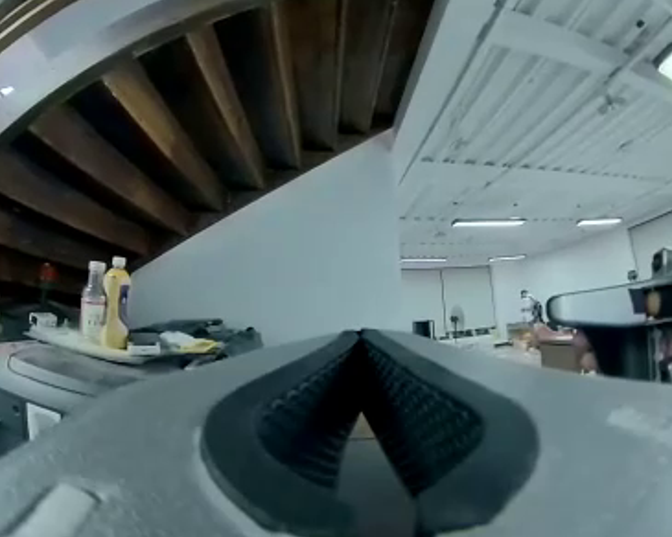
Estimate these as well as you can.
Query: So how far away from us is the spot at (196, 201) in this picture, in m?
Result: 1.60 m.
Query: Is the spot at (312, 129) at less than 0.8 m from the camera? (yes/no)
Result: No.
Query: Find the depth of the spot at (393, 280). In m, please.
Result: 1.86 m.
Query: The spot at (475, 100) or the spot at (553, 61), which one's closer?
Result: The spot at (553, 61).
